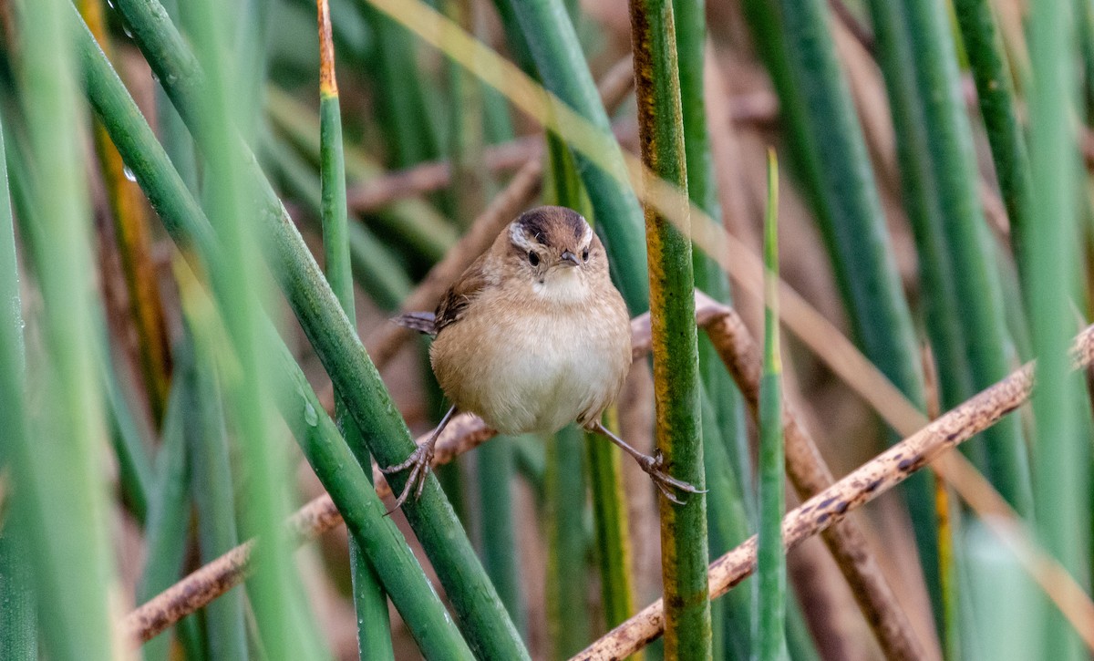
grip width for the bird at pixel (531, 339):
0.06 m
the bird at pixel (531, 339) depth estimate:
0.46 m
